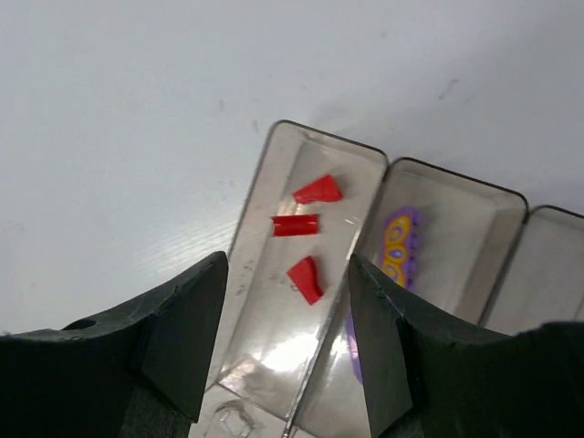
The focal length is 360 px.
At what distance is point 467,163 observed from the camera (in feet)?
0.846

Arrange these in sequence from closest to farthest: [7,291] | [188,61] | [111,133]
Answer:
[188,61] < [111,133] < [7,291]

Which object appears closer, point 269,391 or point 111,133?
point 269,391

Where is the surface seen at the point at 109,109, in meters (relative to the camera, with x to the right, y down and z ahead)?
(-0.180, -0.102, 0.338)

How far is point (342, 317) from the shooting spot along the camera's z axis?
0.280 metres

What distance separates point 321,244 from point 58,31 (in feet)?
1.105

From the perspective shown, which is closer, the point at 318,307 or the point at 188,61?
the point at 318,307

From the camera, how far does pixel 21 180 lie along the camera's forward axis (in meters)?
0.367

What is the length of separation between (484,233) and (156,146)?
11.10 inches

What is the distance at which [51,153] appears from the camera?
0.357m

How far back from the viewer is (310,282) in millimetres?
273

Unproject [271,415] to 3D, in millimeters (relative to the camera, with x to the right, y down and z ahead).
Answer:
(-23, 164, 295)

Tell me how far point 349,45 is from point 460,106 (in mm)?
97

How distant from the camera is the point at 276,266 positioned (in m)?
0.296

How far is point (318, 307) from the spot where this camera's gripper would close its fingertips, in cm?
14.9

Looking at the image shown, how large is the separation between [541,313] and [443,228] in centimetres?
8.7

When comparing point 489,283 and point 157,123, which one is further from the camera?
point 157,123

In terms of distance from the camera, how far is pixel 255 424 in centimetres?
27.9

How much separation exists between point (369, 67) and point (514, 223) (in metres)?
0.155

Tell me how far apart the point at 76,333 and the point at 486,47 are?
0.965 ft

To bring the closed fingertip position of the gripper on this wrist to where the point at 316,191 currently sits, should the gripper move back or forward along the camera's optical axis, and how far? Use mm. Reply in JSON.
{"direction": "forward", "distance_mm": 119}

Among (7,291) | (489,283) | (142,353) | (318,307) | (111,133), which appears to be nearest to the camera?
(142,353)

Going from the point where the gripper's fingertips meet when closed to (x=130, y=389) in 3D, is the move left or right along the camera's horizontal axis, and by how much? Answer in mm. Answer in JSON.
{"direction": "left", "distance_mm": 27}

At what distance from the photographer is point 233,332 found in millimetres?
307

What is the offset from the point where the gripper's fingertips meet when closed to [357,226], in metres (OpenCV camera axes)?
(0.050, -0.011, 0.130)

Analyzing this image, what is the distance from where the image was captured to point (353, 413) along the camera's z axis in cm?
28.0

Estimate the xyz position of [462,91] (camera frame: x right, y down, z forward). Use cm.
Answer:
(11.8, -9.1, 25.9)
